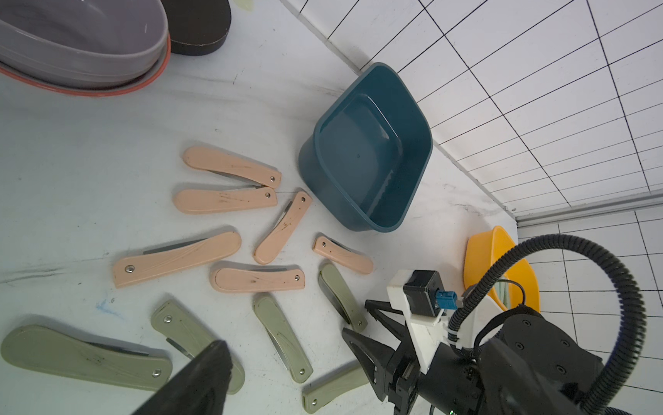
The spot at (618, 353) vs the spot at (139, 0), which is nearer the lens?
the spot at (618, 353)
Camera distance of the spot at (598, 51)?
37.2 cm
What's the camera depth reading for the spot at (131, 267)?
22.3 cm
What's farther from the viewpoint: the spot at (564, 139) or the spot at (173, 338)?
the spot at (564, 139)
